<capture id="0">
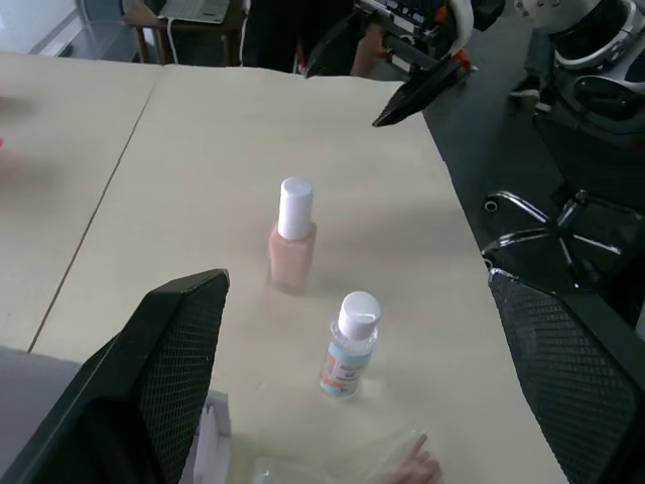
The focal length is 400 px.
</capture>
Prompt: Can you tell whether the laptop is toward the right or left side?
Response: Left

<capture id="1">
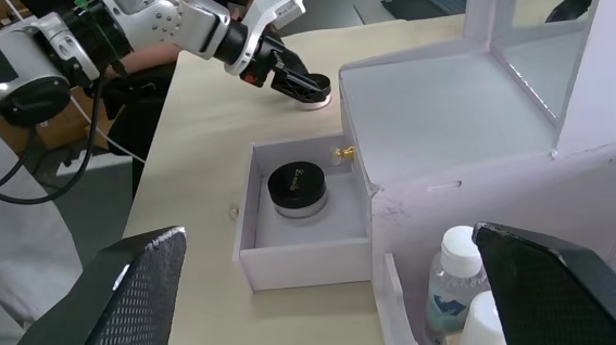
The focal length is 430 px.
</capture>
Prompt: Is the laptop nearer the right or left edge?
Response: Right

